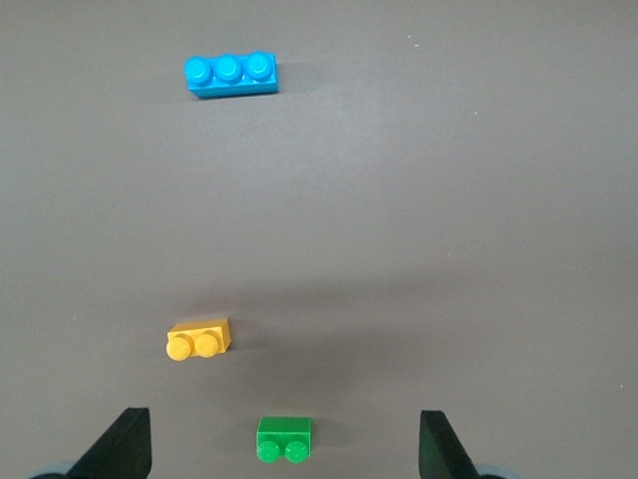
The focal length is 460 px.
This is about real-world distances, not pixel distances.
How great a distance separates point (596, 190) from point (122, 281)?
572 mm

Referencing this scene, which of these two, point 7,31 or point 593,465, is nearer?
point 7,31

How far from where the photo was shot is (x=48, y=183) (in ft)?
1.738

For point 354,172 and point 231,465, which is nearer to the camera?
point 354,172

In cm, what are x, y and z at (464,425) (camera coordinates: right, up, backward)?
(18.2, -23.3, -56.6)

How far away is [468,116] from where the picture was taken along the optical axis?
1.729 ft

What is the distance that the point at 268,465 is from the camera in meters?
0.570

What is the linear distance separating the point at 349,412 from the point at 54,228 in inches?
16.49

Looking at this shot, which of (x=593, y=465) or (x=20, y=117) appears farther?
(x=593, y=465)

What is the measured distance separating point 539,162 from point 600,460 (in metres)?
0.387

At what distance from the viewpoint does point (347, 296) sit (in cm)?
54.7

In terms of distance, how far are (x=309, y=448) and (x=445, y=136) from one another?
15.45 inches

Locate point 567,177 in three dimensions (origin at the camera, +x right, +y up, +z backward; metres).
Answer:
(0.292, 0.072, -0.535)

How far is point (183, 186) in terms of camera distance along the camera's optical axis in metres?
0.532

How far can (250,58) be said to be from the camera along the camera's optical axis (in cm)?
47.2

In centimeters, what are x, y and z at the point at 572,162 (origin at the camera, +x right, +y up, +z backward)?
(29.6, 9.0, -53.3)

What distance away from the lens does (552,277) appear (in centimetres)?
54.7

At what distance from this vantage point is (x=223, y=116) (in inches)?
20.66

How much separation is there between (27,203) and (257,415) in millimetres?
374

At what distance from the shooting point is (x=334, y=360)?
1.822 feet

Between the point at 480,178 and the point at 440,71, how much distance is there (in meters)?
0.131
